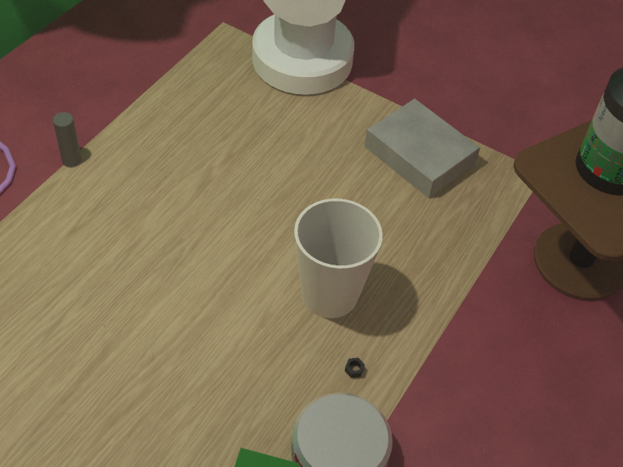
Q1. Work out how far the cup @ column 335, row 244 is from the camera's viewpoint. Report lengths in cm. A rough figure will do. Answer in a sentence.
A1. The distance between the camera and the cup @ column 335, row 244 comes out to 89 cm.

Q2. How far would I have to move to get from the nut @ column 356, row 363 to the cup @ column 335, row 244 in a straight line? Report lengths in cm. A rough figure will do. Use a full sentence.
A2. The 3D distance between the nut @ column 356, row 363 and the cup @ column 335, row 244 comes to 12 cm.

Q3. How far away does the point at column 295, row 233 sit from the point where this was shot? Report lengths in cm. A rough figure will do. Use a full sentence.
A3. The range from the camera to the point at column 295, row 233 is 82 cm.

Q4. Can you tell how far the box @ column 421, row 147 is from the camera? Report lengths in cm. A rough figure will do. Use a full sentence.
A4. Seen from the camera, the box @ column 421, row 147 lies at a depth of 99 cm.

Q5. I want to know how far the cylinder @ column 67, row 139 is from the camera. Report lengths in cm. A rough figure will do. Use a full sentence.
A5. The depth at the cylinder @ column 67, row 139 is 95 cm.

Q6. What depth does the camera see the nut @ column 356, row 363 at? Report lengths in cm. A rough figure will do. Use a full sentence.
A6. The distance between the lens and the nut @ column 356, row 363 is 85 cm.

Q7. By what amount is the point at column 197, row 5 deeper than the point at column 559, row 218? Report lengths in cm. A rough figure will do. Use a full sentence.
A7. Taking the point at column 559, row 218 as the reference, the point at column 197, row 5 is farther away by 35 cm.

